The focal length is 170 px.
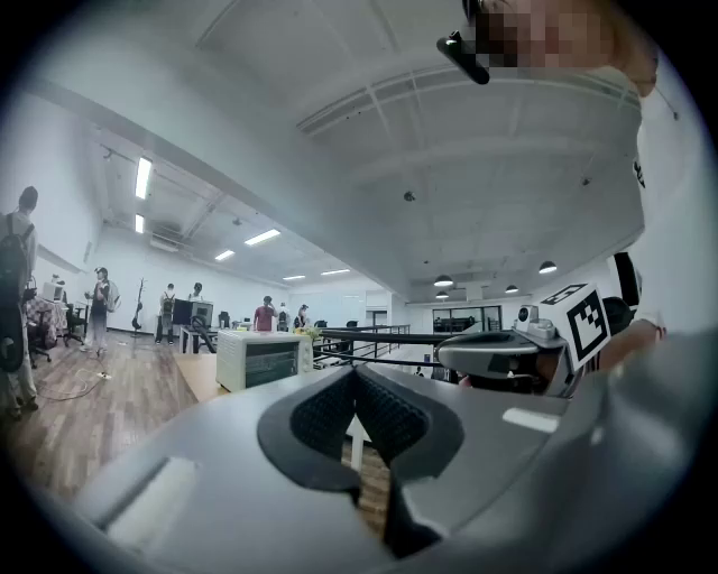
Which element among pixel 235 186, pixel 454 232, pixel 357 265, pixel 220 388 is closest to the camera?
pixel 220 388

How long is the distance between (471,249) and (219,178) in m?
5.994

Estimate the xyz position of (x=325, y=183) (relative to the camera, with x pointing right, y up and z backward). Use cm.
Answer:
(-42.1, 144.2, -216.6)

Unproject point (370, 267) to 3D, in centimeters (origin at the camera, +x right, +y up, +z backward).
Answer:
(31.7, 36.8, -352.7)

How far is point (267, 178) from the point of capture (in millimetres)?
1360

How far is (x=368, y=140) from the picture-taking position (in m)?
1.997

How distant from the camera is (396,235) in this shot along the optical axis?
440.4cm

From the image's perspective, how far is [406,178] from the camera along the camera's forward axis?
2.624 m

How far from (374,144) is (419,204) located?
1.624m

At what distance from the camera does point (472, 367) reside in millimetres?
142

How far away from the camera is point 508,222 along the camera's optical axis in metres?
3.222

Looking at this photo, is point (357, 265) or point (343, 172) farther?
point (357, 265)

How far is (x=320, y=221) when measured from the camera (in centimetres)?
209.4

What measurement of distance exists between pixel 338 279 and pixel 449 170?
198.35 inches

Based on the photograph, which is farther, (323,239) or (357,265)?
(357,265)

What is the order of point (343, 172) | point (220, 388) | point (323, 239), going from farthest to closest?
point (343, 172), point (323, 239), point (220, 388)

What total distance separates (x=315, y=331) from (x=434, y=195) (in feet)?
10.813

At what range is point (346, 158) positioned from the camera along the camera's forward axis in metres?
2.313

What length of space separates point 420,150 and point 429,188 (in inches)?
33.51

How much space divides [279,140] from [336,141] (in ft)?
3.174

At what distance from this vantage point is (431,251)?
5.032 metres

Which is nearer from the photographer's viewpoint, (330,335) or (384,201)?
(330,335)

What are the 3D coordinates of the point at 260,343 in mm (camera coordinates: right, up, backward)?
(-400, -249, -639)
